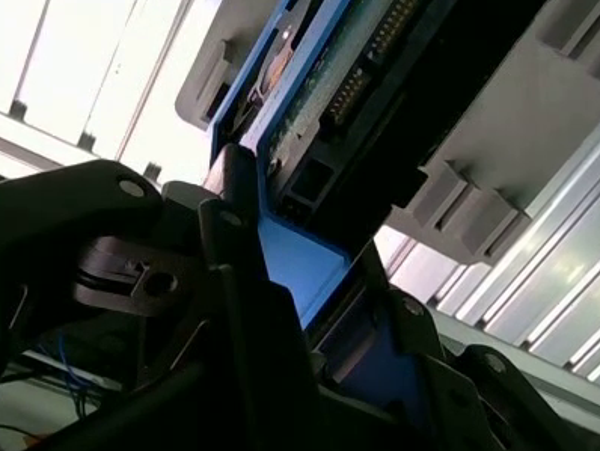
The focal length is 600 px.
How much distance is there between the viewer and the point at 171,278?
110 millimetres

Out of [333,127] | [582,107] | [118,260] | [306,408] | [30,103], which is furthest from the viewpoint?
[582,107]

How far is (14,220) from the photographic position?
0.282ft

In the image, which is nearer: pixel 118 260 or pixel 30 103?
pixel 118 260

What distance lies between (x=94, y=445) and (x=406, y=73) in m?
0.09

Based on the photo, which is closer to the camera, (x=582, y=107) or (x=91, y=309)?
(x=91, y=309)

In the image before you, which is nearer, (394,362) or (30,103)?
(394,362)

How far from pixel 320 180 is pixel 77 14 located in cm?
22.5

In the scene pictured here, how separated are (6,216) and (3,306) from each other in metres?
0.02

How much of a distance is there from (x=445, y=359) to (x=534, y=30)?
25.1cm

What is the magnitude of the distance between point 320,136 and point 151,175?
231mm

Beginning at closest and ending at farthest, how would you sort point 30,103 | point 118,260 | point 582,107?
point 118,260 < point 30,103 < point 582,107

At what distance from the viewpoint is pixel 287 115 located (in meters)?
0.15

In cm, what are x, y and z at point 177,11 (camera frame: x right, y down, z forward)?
(-6.2, -10.8, 30.1)

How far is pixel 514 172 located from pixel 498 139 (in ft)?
0.08

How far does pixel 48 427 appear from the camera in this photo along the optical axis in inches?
52.76

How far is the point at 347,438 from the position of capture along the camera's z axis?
0.282 feet

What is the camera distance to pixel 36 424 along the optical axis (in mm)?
1333

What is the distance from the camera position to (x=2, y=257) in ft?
0.26

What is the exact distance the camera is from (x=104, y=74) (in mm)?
312

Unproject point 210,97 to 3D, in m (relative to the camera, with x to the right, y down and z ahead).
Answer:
(-0.047, -0.067, 0.311)

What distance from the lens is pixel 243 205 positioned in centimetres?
12.6

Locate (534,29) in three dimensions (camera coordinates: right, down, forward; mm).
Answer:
(118, -99, 317)
